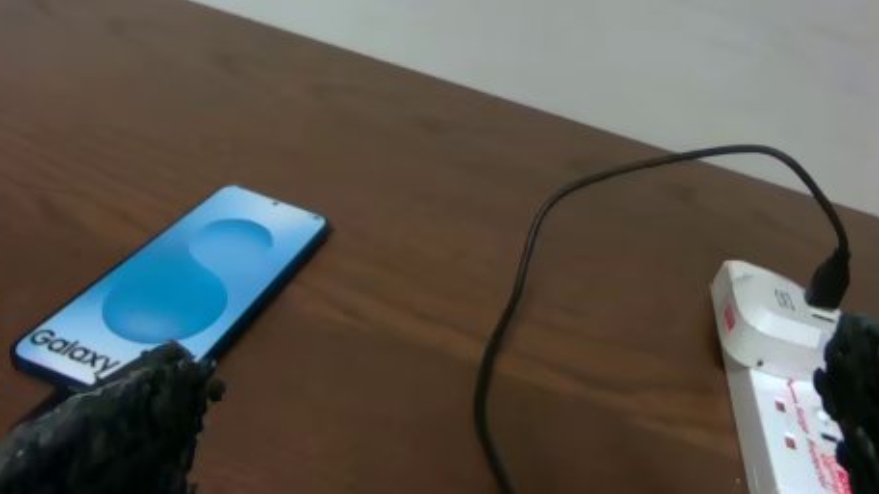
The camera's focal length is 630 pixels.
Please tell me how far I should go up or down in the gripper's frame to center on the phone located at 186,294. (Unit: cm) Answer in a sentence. The TCP, moving up or down in the gripper's own frame to center on the phone located at 186,294, needs to go 11.7 cm down.
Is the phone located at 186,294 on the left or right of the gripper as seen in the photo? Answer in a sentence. From the hand's current position, the phone located at 186,294 is to the left.
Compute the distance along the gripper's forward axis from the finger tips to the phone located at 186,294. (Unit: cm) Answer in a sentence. The gripper's remaining advance to be level with the phone located at 186,294 is 18.0 cm.
